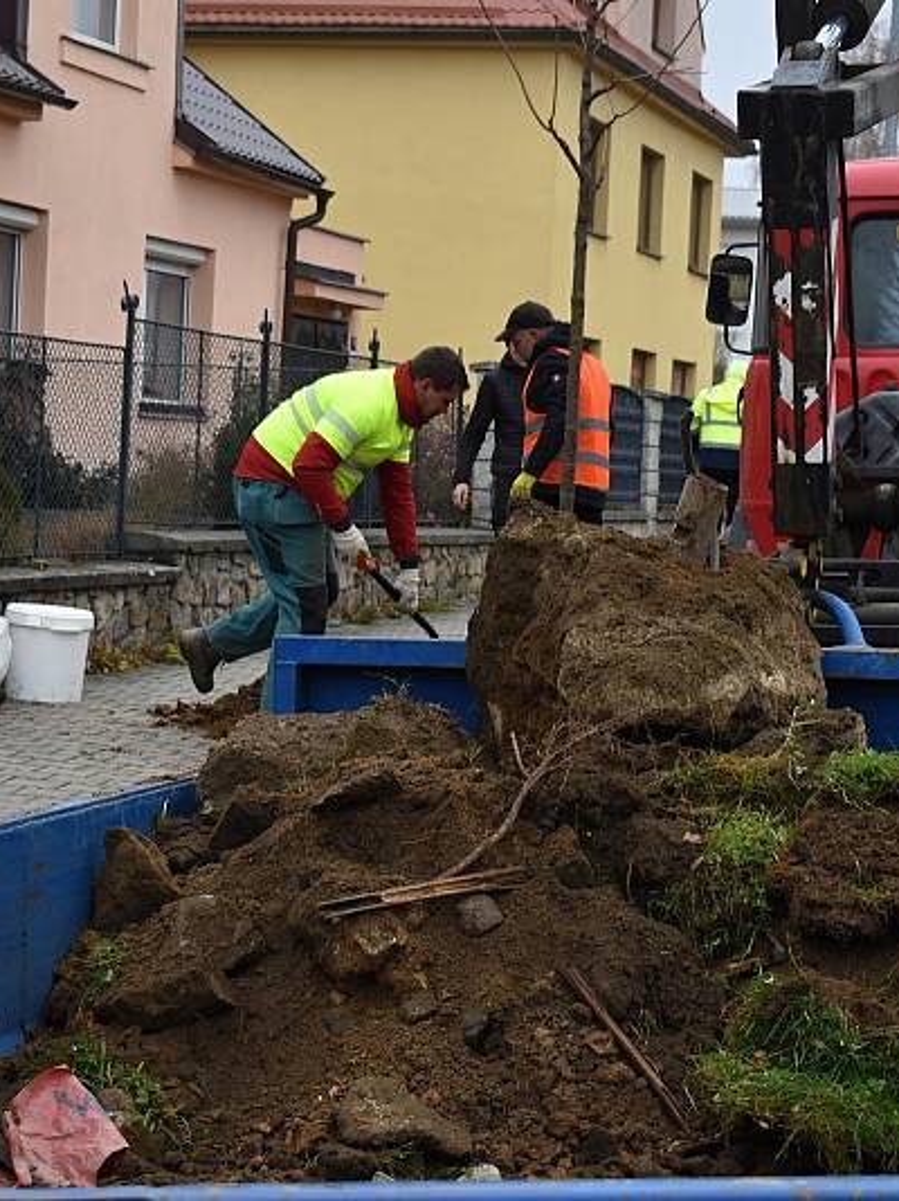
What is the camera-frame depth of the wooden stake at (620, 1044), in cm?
356.8
